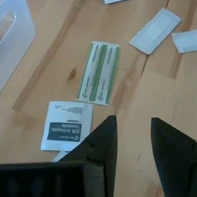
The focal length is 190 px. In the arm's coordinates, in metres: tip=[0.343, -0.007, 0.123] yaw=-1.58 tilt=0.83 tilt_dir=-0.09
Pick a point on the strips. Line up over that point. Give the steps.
Strips: pixel (100, 72)
Where the gripper would land: (118, 156)
Offset right in the picture ≈ -0.026 m
Offset up in the picture ≈ 0.104 m
Picture right, in the arm's axes = (cos(yaw), sin(yaw)) = (cos(-1.58), sin(-1.58)) = (-0.009, -1.000)
Picture up, in the arm's axes = (-sin(yaw), cos(yaw)) = (1.000, -0.009)
Move = offset right × picture right + offset up × picture up = -0.026 × (-0.009, -1.000) + 0.104 × (1.000, -0.009) = (0.104, 0.025) m
Goal = tip + move = (0.343, -0.007) + (0.104, 0.025) = (0.447, 0.018) m
Distance to move = √(0.104² + 0.025²) = 0.107 m
Already lined up (within 0.02 m)? 0.107 ≥ 0.02, so no
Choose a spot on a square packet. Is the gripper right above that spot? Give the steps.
Square packet: pixel (67, 126)
Where the gripper would land: (118, 156)
Offset right in the picture ≈ -0.060 m
Offset up in the picture ≈ 0.033 m
Picture right, in the arm's axes = (cos(yaw), sin(yaw)) = (cos(-1.58), sin(-1.58)) = (-0.009, -1.000)
Picture up, in the arm's axes = (-sin(yaw), cos(yaw)) = (1.000, -0.009)
Move = offset right × picture right + offset up × picture up = -0.060 × (-0.009, -1.000) + 0.033 × (1.000, -0.009) = (0.034, 0.060) m
Goal = tip + move = (0.343, -0.007) + (0.034, 0.060) = (0.377, 0.053) m
Distance to move = √(0.034² + 0.060²) = 0.069 m
Lined up (within 0.02 m)? 0.069 ≥ 0.02, so no
